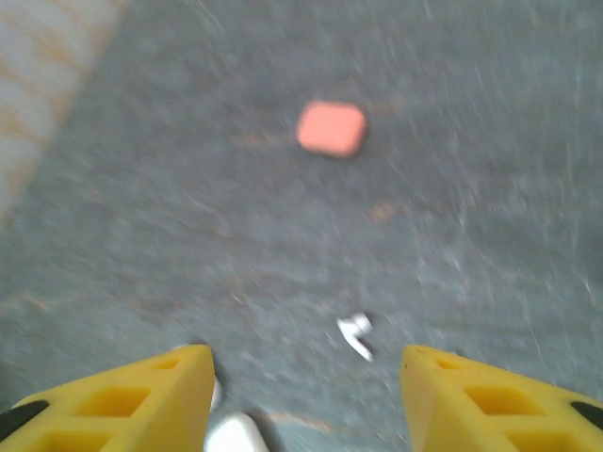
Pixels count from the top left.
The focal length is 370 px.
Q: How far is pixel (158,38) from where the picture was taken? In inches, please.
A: ~21 in
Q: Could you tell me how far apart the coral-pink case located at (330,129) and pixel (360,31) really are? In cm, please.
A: ~13 cm
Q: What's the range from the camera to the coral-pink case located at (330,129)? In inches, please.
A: ~13 in
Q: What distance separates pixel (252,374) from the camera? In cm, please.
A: ~30 cm
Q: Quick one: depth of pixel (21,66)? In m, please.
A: ~0.58 m
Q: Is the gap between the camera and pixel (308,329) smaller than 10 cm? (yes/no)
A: no
